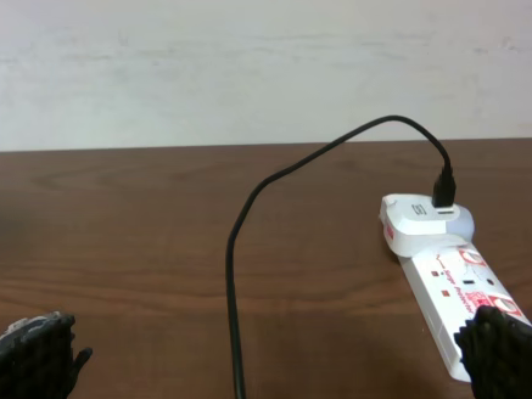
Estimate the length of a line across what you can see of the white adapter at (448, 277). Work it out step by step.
Real size: about 6.6 cm
Endpoints: (415, 294), (484, 260)
Size in pixels = sqrt((484 - 415)^2 + (294 - 260)^2) = 77 px
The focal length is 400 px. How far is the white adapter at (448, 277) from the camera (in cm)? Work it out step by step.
Distance from the camera = focal length * real size / size in pixels = 400 * 6.6 / 77 = 34.3 cm
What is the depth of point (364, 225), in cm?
41.2
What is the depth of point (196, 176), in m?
0.527
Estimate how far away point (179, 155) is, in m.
0.596
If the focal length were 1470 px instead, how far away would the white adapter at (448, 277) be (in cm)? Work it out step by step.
Distance from the camera = focal length * real size / size in pixels = 1470 * 6.6 / 77 = 126.0 cm
